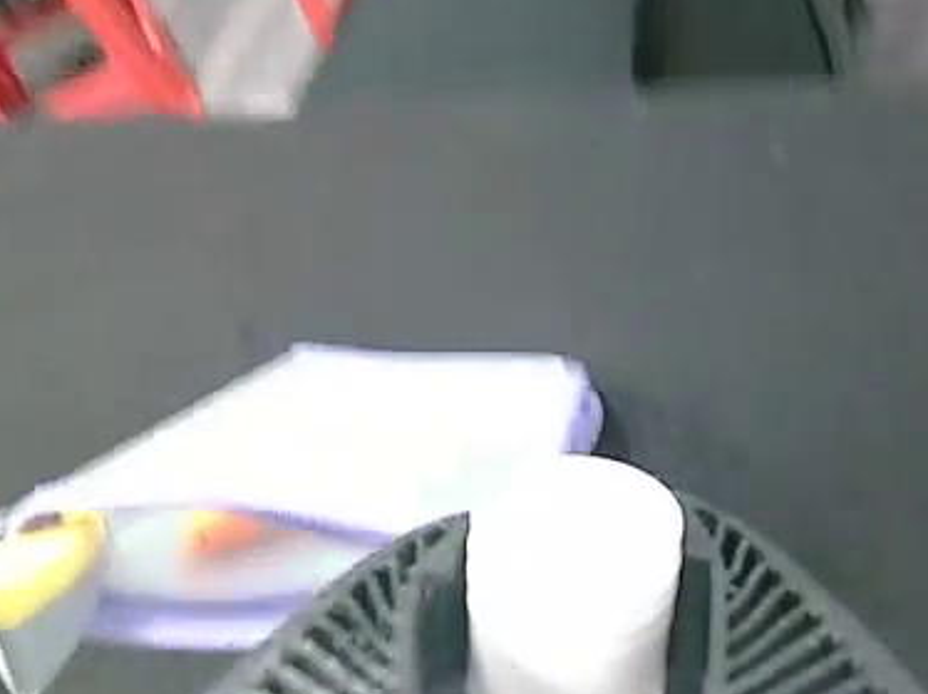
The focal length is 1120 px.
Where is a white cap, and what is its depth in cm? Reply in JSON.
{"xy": [606, 598], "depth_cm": 10.8}
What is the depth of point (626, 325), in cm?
43.2
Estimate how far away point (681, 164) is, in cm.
46.5
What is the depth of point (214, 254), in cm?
50.4
